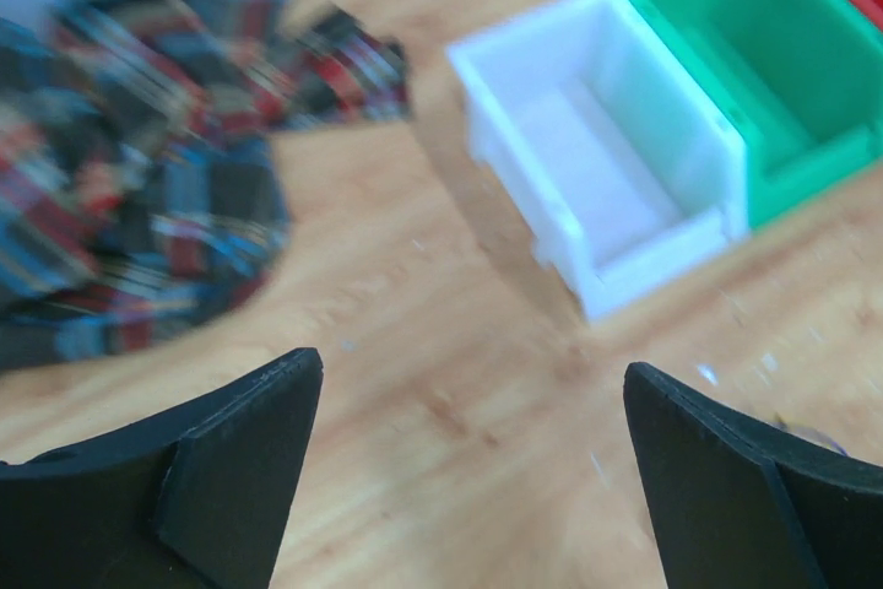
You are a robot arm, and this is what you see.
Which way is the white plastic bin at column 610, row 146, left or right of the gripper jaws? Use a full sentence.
Measured against the claw, the white plastic bin at column 610, row 146 lies right.

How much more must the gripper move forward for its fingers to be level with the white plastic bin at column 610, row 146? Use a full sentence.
Ignoring sideways offset, the white plastic bin at column 610, row 146 is ahead of the fingertips along the tool axis by 25.5 cm.

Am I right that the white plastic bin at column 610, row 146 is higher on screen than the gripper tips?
Yes.

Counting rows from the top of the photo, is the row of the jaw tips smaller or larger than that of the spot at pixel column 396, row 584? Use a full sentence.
The row number is smaller for the jaw tips.

